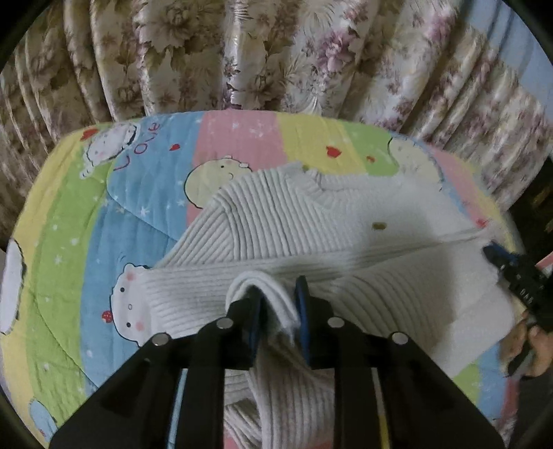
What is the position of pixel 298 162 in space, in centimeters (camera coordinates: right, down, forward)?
(2.5, -7.6, 24.2)

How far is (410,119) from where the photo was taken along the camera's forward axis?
1.688ft

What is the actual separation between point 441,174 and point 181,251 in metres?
0.460

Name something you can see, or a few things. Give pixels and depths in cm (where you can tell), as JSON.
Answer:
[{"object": "white ribbed sweater", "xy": [276, 221], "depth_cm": 19.7}, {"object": "cartoon-print quilt", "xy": [69, 242]}]

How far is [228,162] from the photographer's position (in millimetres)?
240

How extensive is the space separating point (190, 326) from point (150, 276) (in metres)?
0.049

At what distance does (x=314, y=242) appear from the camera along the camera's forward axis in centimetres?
19.3

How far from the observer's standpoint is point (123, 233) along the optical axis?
6.78 inches

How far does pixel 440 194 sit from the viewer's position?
0.910ft

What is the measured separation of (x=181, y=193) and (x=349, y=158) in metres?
0.226

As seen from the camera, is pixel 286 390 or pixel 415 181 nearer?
pixel 286 390

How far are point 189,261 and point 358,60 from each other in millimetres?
517

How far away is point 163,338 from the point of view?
0.066 metres

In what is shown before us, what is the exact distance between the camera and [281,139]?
27.7 centimetres

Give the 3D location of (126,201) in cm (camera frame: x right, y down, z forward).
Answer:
(-16.6, -2.8, 19.1)

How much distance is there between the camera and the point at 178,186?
21.1 cm

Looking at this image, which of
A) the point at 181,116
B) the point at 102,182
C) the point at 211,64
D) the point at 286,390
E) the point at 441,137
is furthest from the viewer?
the point at 441,137

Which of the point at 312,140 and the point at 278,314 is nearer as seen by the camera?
the point at 278,314
